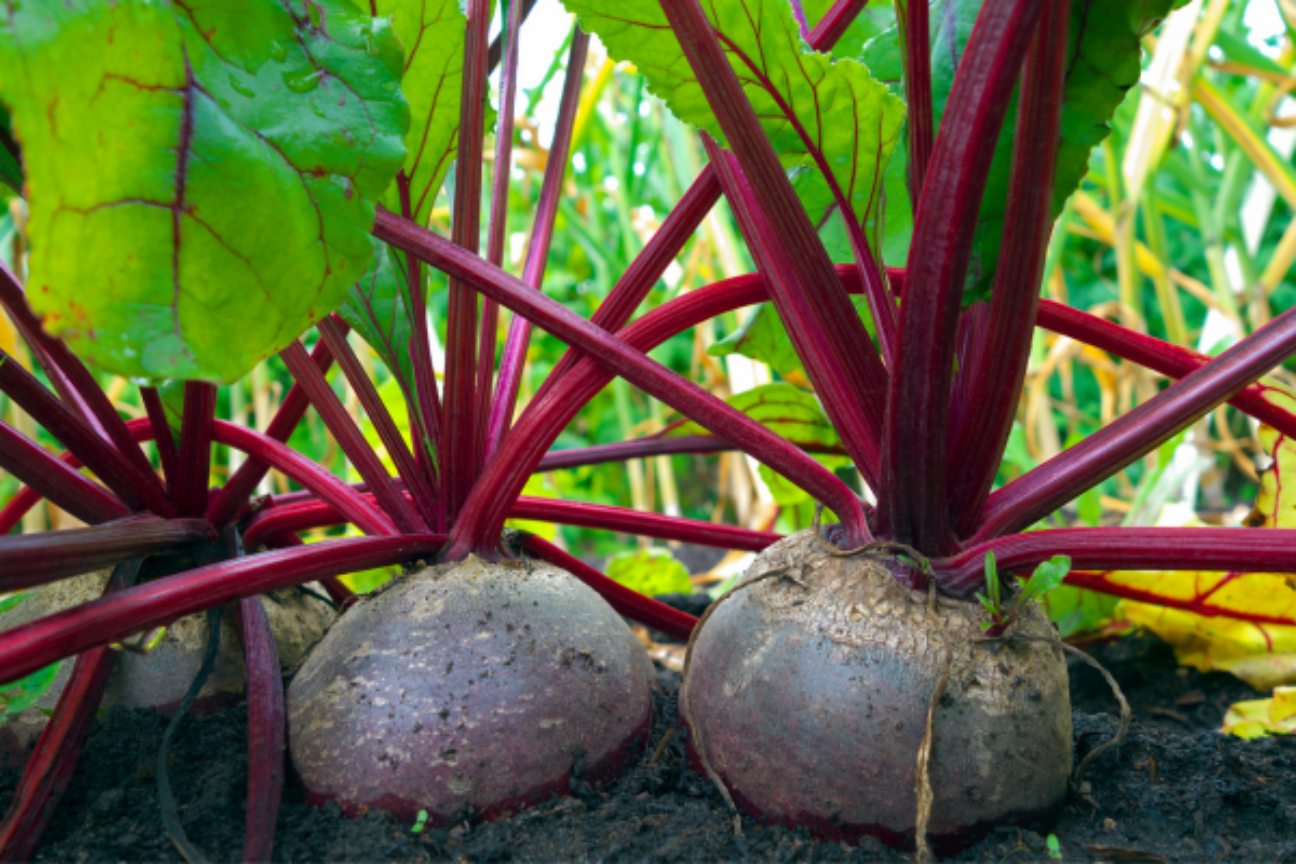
Question: distance camera the green leaf near (780, 415)
Answer: ~33.5 cm.

Question: Which is farther from the spot the photo was taken from, the round beet root near (867, 705) or the magenta stalk near (530, 510)?
Answer: The magenta stalk.

Question: From where this photo was taken, how far away is the thin root near (1111, 683)?
Answer: ~20.1 cm.

Question: What is the Euclidean distance between the round beet root near (867, 705) and the thin root near (1111, 683)?
Answer: ~5.0 cm.

Question: Tell me which of pixel (333, 42) and pixel (402, 675) is more distant from the lens.
Answer: Pixel (402, 675).

Question: Depth reading at pixel (938, 545)?
Answer: ~21.4 cm.

Question: Distance from camera to pixel (331, 52): does it exceed 8 cm? Return a boolean.
Answer: True

